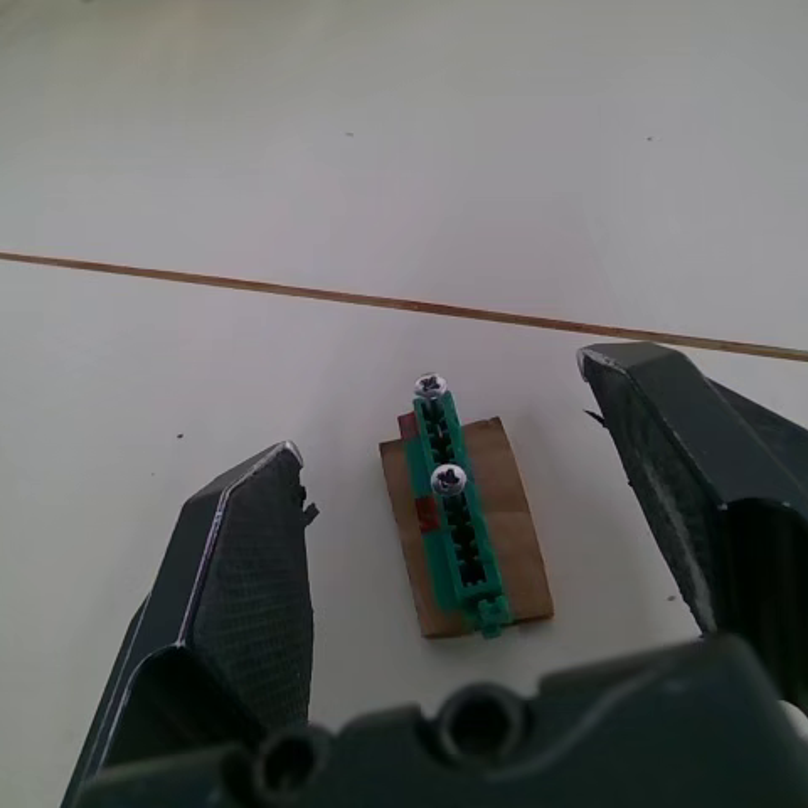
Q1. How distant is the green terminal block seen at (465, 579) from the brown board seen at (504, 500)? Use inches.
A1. About 0.7 in.

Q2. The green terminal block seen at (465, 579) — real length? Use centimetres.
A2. It's 4.6 cm long.

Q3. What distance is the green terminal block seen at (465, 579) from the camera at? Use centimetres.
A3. Approximately 11.0 cm.

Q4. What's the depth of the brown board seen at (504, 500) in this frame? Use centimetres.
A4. That's 12.2 cm.

